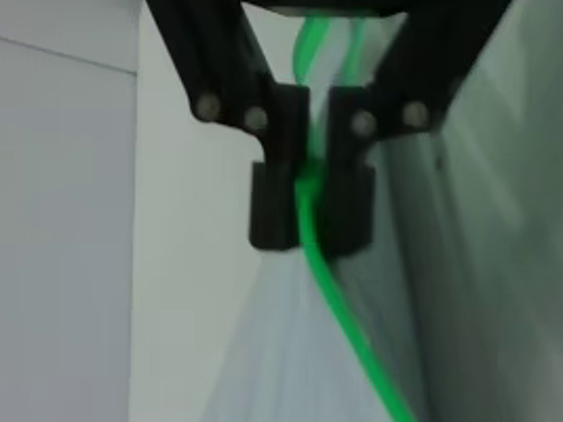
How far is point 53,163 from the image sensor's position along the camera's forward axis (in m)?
0.74

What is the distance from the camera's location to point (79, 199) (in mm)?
727

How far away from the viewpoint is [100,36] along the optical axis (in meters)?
0.80

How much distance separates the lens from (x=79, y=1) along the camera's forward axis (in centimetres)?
81.4

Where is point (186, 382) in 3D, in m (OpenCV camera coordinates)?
(-0.042, 0.077, 0.569)

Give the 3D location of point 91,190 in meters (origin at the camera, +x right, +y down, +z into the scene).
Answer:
(-0.109, -0.012, 0.734)

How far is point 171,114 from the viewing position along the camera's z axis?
2.293 feet

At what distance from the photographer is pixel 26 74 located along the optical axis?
0.77 meters

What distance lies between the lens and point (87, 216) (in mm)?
722

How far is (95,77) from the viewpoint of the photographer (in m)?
0.79

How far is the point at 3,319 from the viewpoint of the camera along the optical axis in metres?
0.66
